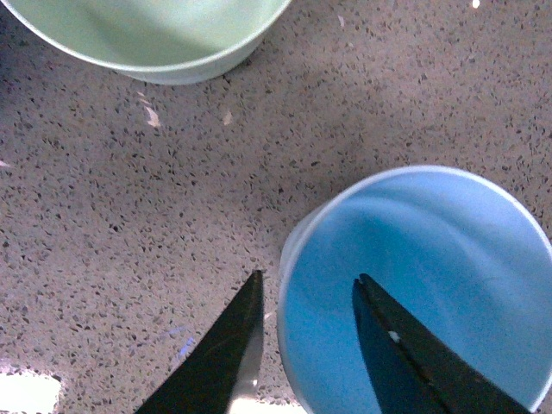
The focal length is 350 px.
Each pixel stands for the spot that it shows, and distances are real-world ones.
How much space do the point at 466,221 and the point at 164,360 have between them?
0.461 ft

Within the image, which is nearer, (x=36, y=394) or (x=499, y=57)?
(x=36, y=394)

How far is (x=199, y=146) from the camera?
16.5cm

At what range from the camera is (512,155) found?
18.4cm

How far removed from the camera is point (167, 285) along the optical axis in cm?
16.1

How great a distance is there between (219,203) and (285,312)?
0.093 metres

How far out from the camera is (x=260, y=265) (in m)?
0.167

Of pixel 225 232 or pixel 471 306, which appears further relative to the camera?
pixel 225 232

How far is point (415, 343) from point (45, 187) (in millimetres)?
164

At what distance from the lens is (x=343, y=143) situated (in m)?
0.174

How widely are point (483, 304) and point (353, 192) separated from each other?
6.5cm

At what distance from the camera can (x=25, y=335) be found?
15.3 cm

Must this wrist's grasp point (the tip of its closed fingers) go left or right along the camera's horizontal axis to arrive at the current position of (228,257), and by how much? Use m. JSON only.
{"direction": "left", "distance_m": 0.032}

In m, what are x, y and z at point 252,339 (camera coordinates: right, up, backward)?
(-0.005, -0.029, -0.077)

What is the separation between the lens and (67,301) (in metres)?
0.156

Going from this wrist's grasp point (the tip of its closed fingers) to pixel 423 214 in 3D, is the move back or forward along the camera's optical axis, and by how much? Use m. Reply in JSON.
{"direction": "forward", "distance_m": 0.024}

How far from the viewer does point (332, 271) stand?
0.543 ft

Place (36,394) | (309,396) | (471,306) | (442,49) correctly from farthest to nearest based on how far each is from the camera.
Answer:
(442,49) > (36,394) > (471,306) > (309,396)

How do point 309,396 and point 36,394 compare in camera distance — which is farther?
point 36,394

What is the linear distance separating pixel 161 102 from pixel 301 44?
2.97 inches

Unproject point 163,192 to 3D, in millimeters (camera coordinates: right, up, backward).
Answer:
(-53, 9, -163)

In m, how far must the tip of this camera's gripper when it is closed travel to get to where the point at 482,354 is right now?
0.061

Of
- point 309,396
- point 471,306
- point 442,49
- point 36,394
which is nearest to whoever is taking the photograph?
point 309,396

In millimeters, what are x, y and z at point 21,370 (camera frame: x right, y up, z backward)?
(-114, -71, -153)

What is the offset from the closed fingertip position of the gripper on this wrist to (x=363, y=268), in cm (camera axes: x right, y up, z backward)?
(3.4, -0.6, -6.5)

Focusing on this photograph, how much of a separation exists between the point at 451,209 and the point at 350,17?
4.77 inches

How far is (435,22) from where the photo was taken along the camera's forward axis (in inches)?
7.19
